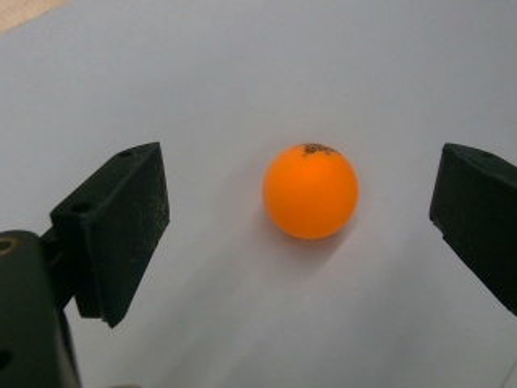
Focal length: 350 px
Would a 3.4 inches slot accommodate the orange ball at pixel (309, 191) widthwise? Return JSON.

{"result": true}

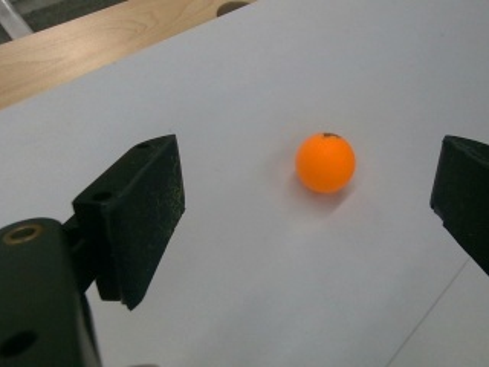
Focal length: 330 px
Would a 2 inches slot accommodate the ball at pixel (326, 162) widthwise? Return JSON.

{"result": true}

